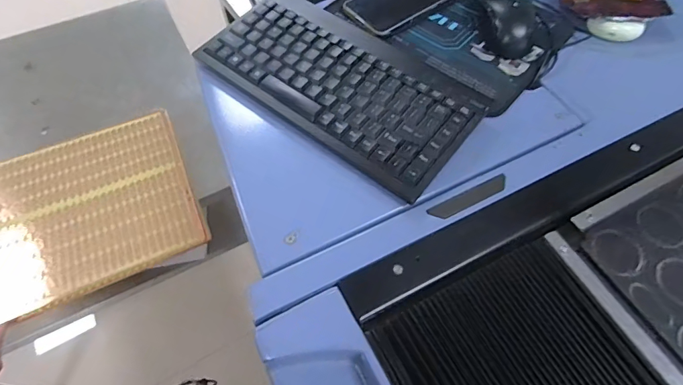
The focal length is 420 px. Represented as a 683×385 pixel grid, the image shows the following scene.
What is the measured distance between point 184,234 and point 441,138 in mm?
430

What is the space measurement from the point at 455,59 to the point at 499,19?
72mm

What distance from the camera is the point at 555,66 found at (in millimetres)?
476

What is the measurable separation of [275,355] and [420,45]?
0.37 metres

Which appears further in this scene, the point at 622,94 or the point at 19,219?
the point at 19,219

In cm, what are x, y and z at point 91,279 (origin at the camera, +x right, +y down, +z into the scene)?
(-36.9, 12.8, 60.8)

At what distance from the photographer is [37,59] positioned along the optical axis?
0.85 m

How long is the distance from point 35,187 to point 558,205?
777 millimetres

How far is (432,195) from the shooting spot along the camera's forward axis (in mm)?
386

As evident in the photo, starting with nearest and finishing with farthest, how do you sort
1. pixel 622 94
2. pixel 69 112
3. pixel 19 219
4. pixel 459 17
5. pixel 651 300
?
pixel 651 300
pixel 622 94
pixel 459 17
pixel 19 219
pixel 69 112

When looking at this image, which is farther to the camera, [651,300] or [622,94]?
[622,94]

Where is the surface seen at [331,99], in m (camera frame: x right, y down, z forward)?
(-0.010, -0.094, 0.420)

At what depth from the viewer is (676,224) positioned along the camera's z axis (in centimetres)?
37.8

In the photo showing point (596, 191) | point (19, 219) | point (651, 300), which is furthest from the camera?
point (19, 219)

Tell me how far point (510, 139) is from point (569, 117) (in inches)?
2.88

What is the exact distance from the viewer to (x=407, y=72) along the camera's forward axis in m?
0.43

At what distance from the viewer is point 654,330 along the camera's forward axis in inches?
13.15

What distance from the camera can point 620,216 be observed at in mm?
382

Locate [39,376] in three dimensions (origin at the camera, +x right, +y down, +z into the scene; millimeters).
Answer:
(-828, 505, 1136)

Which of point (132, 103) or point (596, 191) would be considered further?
point (132, 103)

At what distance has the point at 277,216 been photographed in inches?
14.66

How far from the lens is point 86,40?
2.897 feet

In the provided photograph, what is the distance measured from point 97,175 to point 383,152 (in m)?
0.56
